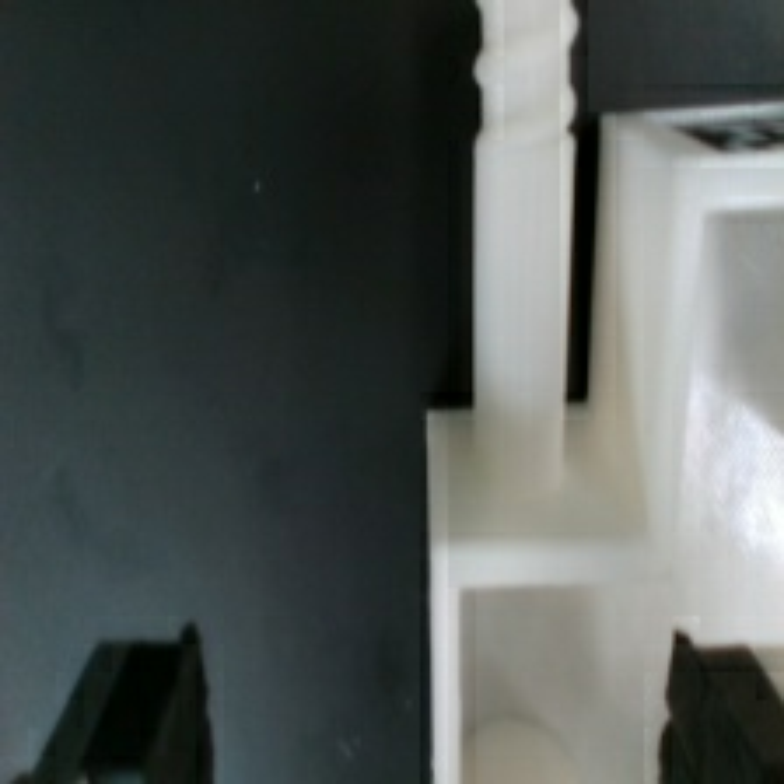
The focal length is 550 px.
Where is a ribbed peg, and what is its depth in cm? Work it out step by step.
Position in the image: (519, 176)
Edges: (477, 247), (568, 249)
Apparent span = √((568 - 477)² + (249 - 247)²) = 91 px
Real span ≈ 1.3 cm
Depth = focal length × real span / apparent span = 550 × 1.3 / 91 = 7.9 cm
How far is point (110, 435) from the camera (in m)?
0.112
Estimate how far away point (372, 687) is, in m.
0.123
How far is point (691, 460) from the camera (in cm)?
11.0
